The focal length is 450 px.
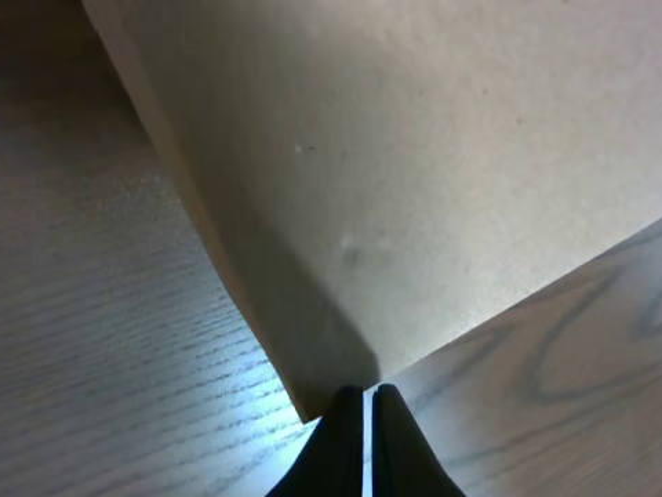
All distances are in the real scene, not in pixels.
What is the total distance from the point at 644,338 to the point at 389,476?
0.965 ft

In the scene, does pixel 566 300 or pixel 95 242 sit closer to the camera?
pixel 95 242

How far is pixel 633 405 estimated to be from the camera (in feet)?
0.929

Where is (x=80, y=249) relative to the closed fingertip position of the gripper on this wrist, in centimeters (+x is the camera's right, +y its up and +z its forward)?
(-9.8, 3.4, 7.5)

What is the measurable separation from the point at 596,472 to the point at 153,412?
279 mm

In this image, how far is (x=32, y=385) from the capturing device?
173mm

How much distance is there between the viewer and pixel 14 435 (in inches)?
6.88

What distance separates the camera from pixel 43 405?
17.6 centimetres

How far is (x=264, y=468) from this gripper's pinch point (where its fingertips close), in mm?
137

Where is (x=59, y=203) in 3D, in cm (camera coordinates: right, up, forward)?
(-9.6, 1.6, 16.6)

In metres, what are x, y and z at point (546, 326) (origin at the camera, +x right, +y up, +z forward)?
(0.124, -0.045, 0.247)

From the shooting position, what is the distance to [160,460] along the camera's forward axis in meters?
0.193

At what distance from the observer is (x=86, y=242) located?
171 millimetres

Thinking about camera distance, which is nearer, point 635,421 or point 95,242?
point 95,242

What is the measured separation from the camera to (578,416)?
0.268 metres

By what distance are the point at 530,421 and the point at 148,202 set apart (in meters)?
0.237

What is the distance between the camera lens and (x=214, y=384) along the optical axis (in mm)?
194

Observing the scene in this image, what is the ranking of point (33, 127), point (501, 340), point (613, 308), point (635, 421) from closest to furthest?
point (33, 127) → point (501, 340) → point (613, 308) → point (635, 421)

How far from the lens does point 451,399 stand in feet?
0.771

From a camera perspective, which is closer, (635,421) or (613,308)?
(613,308)

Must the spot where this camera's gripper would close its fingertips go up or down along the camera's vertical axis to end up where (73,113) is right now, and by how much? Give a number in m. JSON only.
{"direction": "up", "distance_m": 0.081}

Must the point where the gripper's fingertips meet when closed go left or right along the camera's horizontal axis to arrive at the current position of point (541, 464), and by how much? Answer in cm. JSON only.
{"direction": "right", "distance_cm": 12.4}

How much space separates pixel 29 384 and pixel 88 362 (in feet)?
0.067

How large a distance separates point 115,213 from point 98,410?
7.8cm

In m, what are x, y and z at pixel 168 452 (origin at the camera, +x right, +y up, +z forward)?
(-0.068, -0.086, 0.193)

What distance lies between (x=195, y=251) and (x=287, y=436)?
0.316 feet

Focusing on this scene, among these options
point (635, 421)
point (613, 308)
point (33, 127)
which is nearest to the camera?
point (33, 127)
